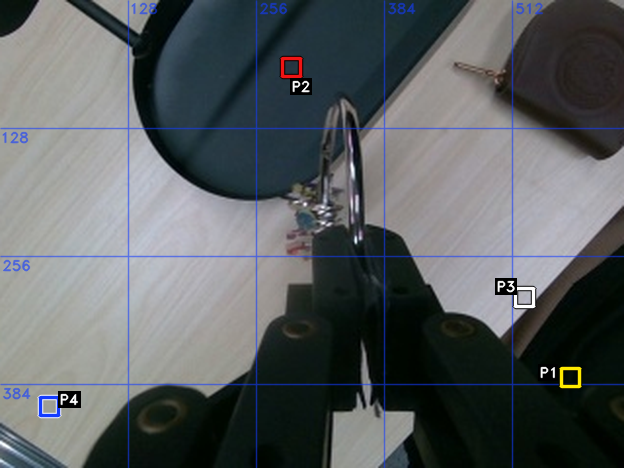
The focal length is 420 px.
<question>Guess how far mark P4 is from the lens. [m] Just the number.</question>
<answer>0.340</answer>
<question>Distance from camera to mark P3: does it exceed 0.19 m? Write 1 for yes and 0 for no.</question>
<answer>1</answer>
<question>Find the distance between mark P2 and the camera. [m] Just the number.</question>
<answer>0.307</answer>
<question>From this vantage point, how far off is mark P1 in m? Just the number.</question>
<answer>0.387</answer>
